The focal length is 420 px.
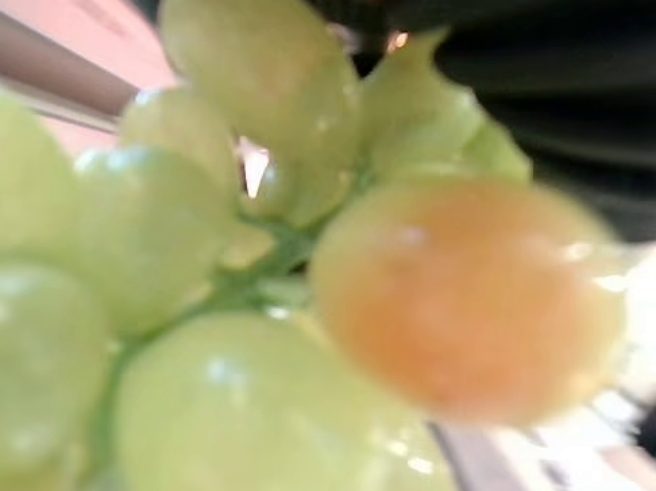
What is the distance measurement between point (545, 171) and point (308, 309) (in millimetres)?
42

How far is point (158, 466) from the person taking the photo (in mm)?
46

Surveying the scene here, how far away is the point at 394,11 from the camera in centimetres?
6.5

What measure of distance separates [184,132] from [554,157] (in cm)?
5.4

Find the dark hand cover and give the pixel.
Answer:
(579, 61)

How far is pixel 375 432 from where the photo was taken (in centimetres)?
5.0

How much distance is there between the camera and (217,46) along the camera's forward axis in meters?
0.054

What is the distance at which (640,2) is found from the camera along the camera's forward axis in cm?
5.2

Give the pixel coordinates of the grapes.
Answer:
(204, 304)

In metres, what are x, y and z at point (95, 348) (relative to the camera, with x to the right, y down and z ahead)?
(-0.027, 0.012, 0.049)

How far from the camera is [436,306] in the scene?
0.048m

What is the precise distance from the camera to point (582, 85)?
0.046m

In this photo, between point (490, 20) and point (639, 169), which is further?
point (639, 169)

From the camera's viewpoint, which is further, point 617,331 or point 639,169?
point 639,169

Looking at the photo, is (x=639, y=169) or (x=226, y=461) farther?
(x=639, y=169)

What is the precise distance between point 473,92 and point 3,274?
2.27 inches

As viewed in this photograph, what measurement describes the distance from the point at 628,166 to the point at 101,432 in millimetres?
82

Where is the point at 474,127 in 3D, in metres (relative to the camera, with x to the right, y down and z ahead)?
(0.022, -0.018, 0.063)

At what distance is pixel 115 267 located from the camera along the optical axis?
0.050 metres
